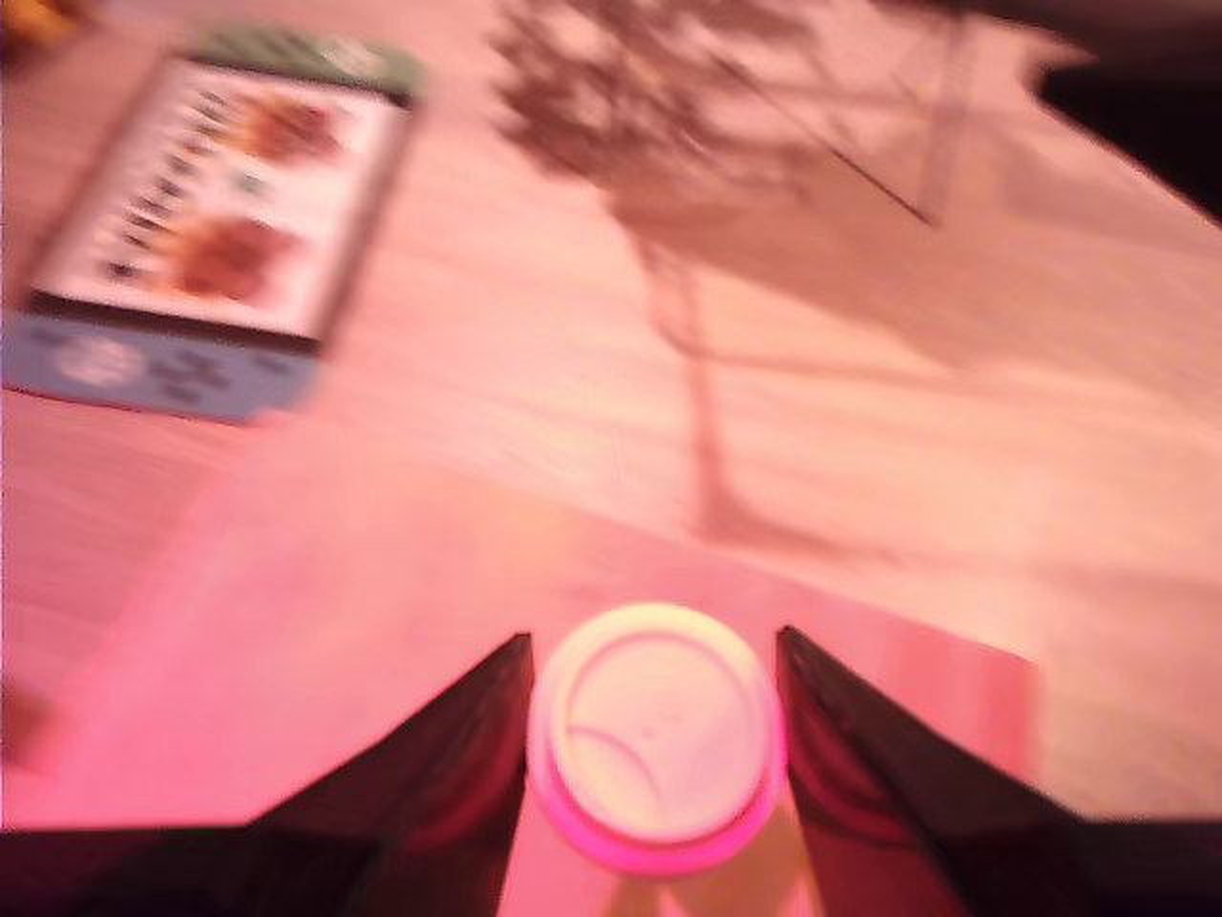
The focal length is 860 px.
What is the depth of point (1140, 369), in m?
1.409
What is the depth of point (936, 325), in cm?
141.7
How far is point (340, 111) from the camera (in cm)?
151.3
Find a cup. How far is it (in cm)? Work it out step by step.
Location: (655, 734)
Endpoints: (655, 604), (655, 875)
Span in pixels = 875 - 604 = 271 px
True span ≈ 3.9 cm
Depth = focal length · true span / span in pixels = 860 · 3.9 / 271 = 12.4 cm
